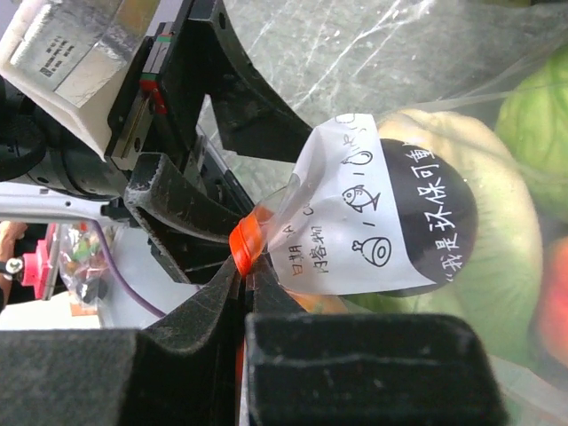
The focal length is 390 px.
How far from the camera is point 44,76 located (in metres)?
0.110

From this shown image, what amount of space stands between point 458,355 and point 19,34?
0.126 m

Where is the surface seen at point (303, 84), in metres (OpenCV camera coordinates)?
(0.021, -0.141, 0.423)

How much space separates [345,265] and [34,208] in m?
0.384

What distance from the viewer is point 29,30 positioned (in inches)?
3.93

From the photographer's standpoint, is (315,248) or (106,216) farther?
(106,216)

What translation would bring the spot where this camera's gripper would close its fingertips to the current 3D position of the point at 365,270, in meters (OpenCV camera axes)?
(0.045, 0.004, 0.003)

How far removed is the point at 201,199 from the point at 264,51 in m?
0.374

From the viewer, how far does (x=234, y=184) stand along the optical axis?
0.503 m

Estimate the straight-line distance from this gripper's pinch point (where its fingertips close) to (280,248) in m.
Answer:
0.013

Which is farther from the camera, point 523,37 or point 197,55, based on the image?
point 523,37

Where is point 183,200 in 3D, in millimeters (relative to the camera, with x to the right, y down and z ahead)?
(-41, -5, 154)

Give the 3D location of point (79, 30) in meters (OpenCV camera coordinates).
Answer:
(-0.056, -0.050, 0.101)

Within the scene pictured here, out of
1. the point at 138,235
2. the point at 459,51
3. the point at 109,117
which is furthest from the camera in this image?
the point at 138,235

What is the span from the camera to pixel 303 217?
0.149 meters

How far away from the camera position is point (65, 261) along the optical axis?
2.895 feet

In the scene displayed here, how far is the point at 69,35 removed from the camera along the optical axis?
0.333ft

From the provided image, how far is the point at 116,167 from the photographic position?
15.1 cm

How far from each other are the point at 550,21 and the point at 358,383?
0.310 metres

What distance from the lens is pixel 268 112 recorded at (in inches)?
8.51

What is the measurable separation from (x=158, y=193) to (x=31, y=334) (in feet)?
0.356

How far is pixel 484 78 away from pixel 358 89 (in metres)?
0.115

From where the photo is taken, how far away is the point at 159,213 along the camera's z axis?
0.457 ft

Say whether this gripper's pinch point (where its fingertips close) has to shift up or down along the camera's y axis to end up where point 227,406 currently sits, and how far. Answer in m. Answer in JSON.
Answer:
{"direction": "down", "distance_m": 0.017}

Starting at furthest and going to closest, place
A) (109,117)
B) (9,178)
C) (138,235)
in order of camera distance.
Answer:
1. (138,235)
2. (9,178)
3. (109,117)

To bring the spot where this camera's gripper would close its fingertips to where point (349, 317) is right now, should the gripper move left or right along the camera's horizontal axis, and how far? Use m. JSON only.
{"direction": "right", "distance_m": 0.020}

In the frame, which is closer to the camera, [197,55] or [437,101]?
[197,55]
